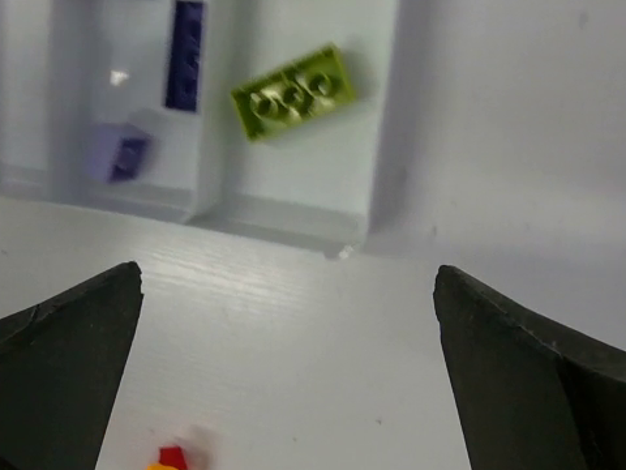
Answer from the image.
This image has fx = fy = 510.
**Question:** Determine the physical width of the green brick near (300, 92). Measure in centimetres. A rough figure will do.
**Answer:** 3 cm.

